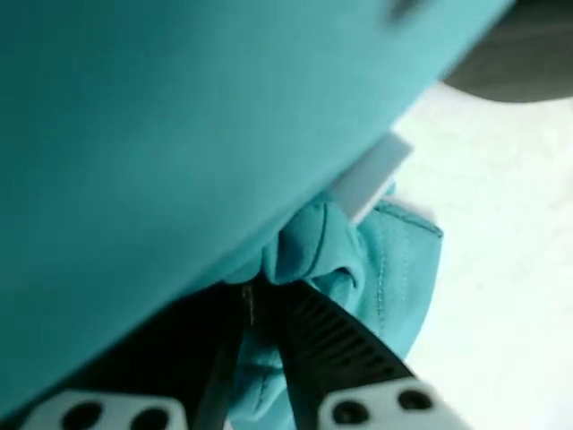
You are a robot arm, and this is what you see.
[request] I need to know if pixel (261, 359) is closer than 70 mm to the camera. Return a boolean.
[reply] False
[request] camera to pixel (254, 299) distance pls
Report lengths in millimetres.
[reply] 110 mm
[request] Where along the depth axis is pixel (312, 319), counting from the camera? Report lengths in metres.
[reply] 0.095 m
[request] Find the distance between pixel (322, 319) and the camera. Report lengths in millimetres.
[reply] 95 mm
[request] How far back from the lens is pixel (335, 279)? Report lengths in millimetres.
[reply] 115 mm
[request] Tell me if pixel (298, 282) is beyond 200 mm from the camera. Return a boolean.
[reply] False
